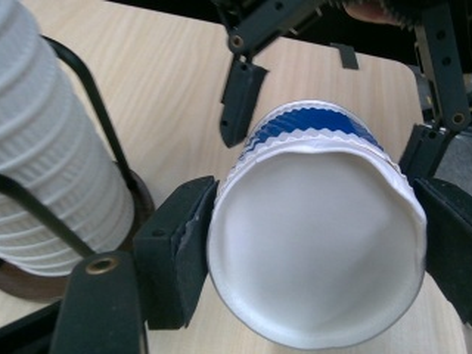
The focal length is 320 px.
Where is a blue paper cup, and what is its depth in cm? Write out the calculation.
Position in the image: (316, 244)
Edges: (227, 181), (419, 285)
Span in the image = sqrt((419 - 227)^2 + (285 - 181)^2) = 218 px
Actual span: about 5.7 cm
Depth = focal length * actual span / span in the image = 320 * 5.7 / 218 = 8.4 cm
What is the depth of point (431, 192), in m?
0.087
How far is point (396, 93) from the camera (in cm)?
37.5
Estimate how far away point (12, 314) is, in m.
0.195
